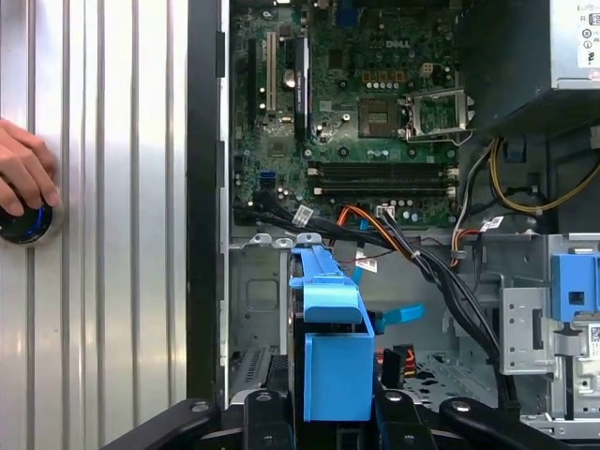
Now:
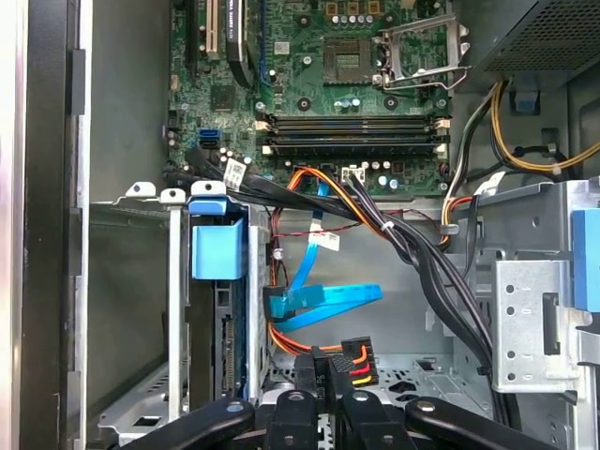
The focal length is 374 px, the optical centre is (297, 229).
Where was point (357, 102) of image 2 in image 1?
[386, 152]
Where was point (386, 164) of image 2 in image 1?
[409, 202]
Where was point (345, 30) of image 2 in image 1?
[376, 92]
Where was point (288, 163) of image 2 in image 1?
[332, 200]
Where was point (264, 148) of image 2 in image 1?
[316, 190]
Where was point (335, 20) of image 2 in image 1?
[368, 85]
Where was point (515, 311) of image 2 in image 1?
[514, 321]
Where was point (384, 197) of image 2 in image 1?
[406, 227]
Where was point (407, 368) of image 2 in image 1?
[423, 361]
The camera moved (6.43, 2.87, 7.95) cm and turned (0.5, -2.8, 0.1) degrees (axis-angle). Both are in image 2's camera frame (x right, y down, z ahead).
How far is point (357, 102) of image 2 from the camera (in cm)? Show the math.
In image 1: (386, 152)
Lens distortion: small
With the camera's turn undone = (386, 152) rotated by (-0.5, 2.8, -0.1) degrees = (405, 154)
Disparity in y = 154 - 102 = 52 px
Pixels from centre = 154 - 229 = -75 px
Depth = (focal length · move down - pixels from centre · move ahead) / disparity = (374 · 2.87 - (-75) · 7.95) / 52 = (1073.38 - (-596.25)) / 52 = 1669.63 / 52 = 32.1 cm
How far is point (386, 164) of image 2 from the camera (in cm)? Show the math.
In image 1: (409, 202)
Lens distortion: small
With the camera's turn undone = (409, 202) rotated by (-0.5, 2.8, -0.1) degrees = (429, 205)
Disparity in x = 429 - 386 = 43 px
Pixels from centre = 429 - 297 = 132 px
Depth = (focal length · move right - pixels from centre · move ahead) / disparity = (374 · 6.43 - 132 · 7.95) / 43 = (2404.82 - 1049.4) / 43 = 1355.42 / 43 = 31.5 cm
